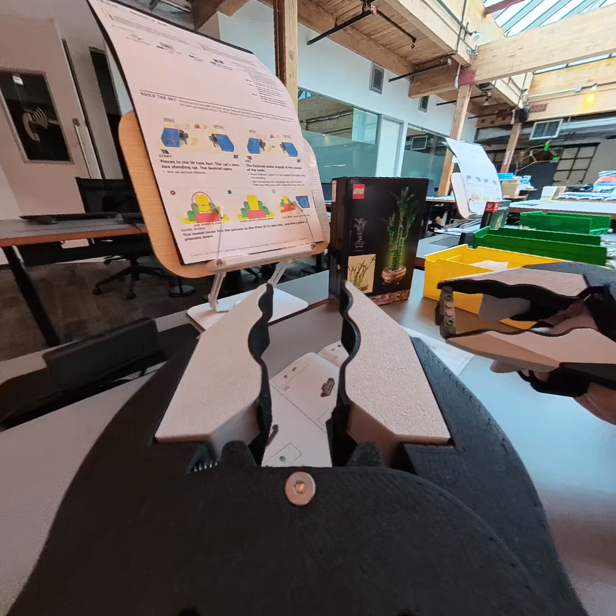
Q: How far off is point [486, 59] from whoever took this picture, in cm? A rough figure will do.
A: 491cm
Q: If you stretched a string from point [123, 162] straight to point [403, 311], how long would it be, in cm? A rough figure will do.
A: 437cm
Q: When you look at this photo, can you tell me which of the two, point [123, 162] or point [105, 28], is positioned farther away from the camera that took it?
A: Point [123, 162]
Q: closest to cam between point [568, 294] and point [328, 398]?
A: Point [568, 294]
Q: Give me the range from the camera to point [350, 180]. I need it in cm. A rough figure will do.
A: 46cm
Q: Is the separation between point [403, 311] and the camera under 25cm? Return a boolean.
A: False
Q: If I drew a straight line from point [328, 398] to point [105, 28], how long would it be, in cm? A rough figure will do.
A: 56cm
